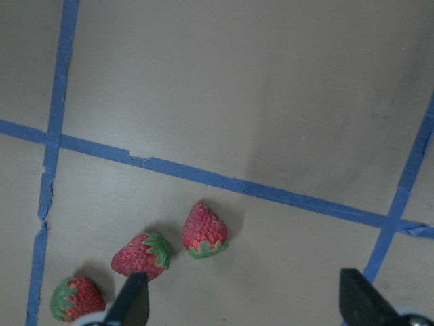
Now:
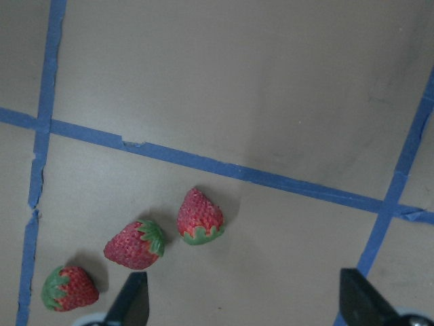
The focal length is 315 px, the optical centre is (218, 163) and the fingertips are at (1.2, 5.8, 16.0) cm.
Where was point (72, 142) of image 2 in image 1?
[81, 157]
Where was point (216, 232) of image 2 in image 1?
[221, 247]
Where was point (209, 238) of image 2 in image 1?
[214, 252]
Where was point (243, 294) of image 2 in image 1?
[247, 306]
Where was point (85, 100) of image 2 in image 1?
[94, 116]
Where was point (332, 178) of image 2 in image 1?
[335, 194]
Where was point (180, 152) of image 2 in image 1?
[186, 167]
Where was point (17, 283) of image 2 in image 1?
[26, 293]
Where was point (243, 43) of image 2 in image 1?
[247, 61]
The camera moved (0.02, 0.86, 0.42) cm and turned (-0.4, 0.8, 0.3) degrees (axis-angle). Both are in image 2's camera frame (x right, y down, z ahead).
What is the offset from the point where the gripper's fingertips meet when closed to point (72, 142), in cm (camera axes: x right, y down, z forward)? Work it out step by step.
In image 1: (81, 157)
Lens distortion: small
Corrected for the turn = (81, 157) rotated by (0.4, -0.8, -0.3) degrees = (76, 155)
Parallax in y = 155 - 142 = 13 px
Pixels from centre = 155 - 163 = -8 px
Depth = (focal length * move down - pixels from centre * move ahead) / parallax = (315 * 0.86 - (-8) * 0.42) / 13 = (270.9 - (-3.36)) / 13 = 274.26 / 13 = 21.1 cm
Right of the camera = (x - centre x) * depth / focal length = (72 - 218) * 21.1 / 315 = -9.8 cm
Down from the camera = (y - centre y) * depth / focal length = (142 - 163) * 21.1 / 315 = -1.4 cm
From the fingertips = (right, down, depth) - fingertips = (-9.8, -1.4, 21.1) - (1.2, 5.8, 16.0) = (-11.0, -7.2, 5.1) cm
If I closed now, would that point be between the fingertips? no
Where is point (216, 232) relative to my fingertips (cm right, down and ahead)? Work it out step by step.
In image 1: (221, 247)
Lens distortion: small, but the shift is too small to rely on once the turn is undone
Depth ≈ 20.0 cm
Right of the camera = (x - centre x) * depth / focal length = (216 - 218) * 20.0 / 315 = -0.1 cm
Down from the camera = (y - centre y) * depth / focal length = (232 - 163) * 20.0 / 315 = 4.4 cm
From the fingertips = (right, down, depth) - fingertips = (-0.1, 4.4, 20.0) - (1.2, 5.8, 16.0) = (-1.3, -1.4, 4.0) cm
If I closed now, would that point be between the fingertips? no
